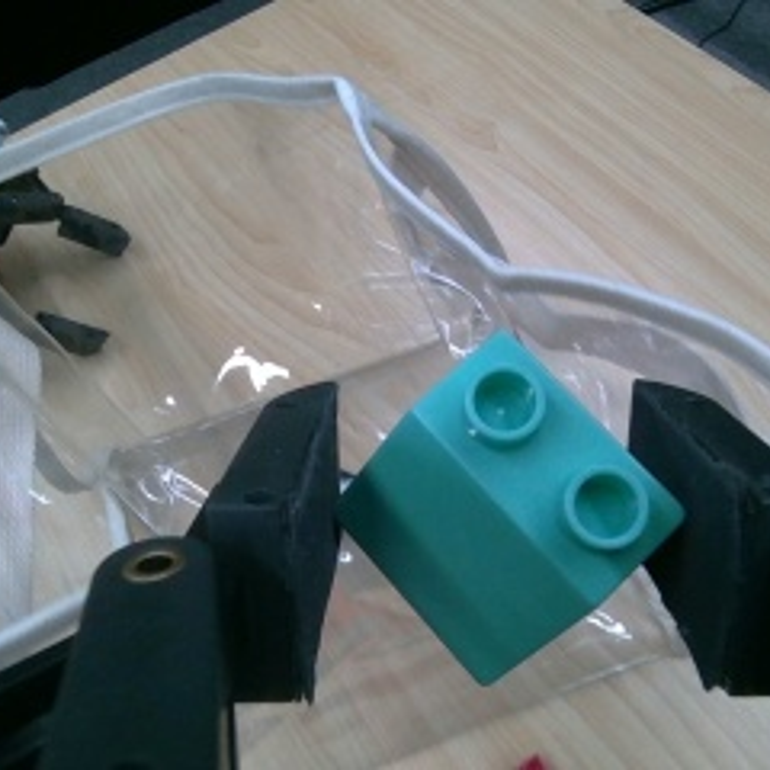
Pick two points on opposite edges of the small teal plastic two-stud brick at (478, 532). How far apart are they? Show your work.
Physical size ≈ 3.2 cm
Endpoints: (409, 602), (593, 418)
Apparent size = √((593 − 409)² + (602 − 418)²) = 260 px
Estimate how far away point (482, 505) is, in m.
0.079
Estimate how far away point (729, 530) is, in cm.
7.3
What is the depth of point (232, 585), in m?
0.070
